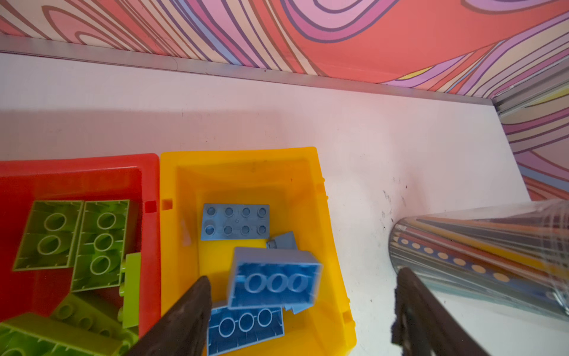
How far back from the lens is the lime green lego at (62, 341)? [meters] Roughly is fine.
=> 0.13 meters
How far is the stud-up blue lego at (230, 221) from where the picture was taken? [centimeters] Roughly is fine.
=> 19 centimeters
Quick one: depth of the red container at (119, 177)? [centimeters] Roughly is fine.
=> 14 centimeters
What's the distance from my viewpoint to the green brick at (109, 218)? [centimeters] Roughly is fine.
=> 17 centimeters
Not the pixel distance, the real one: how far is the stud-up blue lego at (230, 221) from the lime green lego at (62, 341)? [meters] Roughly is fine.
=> 0.12 meters
